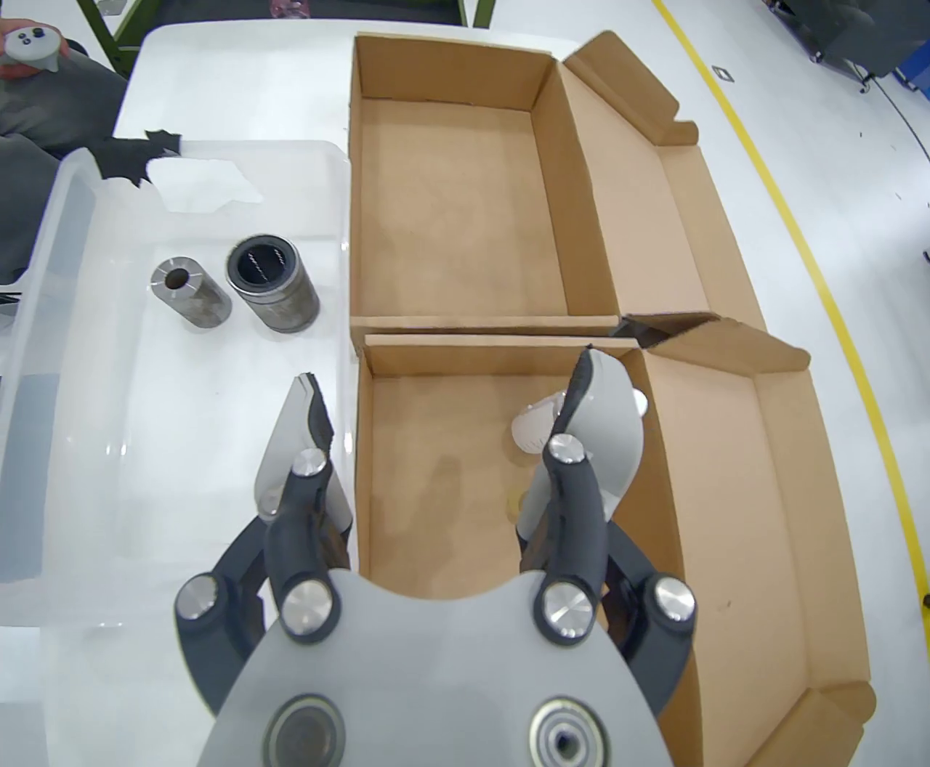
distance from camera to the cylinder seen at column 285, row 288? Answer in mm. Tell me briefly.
Around 243 mm.
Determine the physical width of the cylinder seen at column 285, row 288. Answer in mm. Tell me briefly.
That'd be about 46 mm.
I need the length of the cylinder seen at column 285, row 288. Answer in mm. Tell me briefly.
Around 80 mm, longest side.
